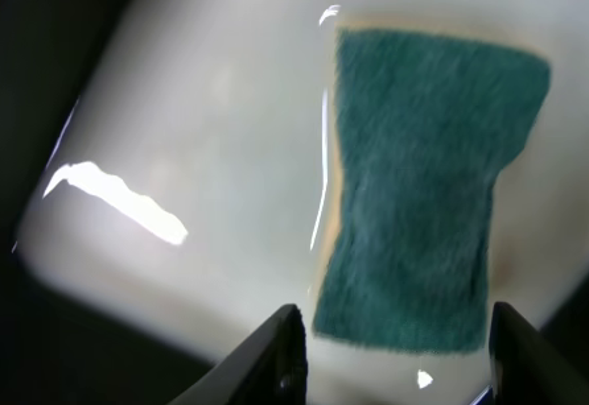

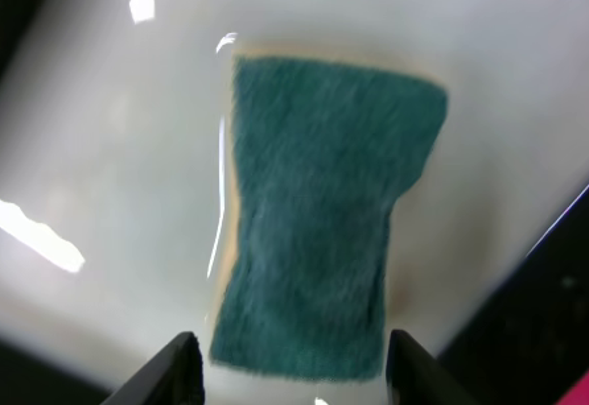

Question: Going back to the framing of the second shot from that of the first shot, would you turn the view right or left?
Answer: Right.

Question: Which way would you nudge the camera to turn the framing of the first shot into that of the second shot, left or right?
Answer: Right.

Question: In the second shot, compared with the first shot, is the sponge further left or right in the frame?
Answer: Left.

